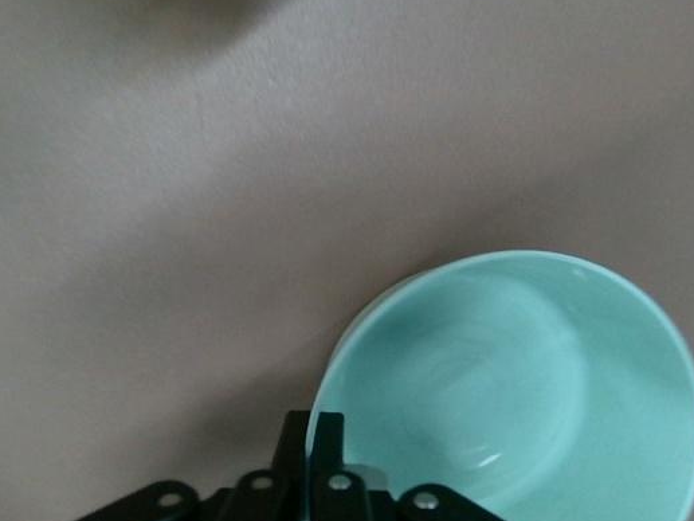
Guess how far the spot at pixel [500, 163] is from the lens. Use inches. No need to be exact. Maybe 7 inches.
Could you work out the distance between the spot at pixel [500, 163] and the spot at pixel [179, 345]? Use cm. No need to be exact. Best guess: 13 centimetres.
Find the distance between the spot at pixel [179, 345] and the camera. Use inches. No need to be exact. I'd say 7 inches.
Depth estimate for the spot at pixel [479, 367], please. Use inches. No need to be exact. 8 inches from the camera.
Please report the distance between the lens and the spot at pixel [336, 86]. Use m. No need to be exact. That's 0.17 metres.
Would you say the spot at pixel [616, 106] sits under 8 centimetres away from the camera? no
